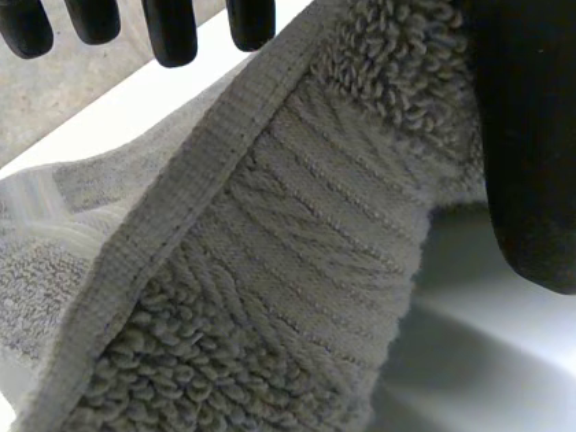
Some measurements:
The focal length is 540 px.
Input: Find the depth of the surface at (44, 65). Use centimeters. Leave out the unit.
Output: 61.0
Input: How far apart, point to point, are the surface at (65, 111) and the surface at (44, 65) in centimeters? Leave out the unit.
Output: 5.9
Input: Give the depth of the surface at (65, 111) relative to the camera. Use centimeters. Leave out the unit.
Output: 63.5
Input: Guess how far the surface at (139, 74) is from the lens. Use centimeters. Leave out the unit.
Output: 65.0
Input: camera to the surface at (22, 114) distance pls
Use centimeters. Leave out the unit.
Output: 61.0
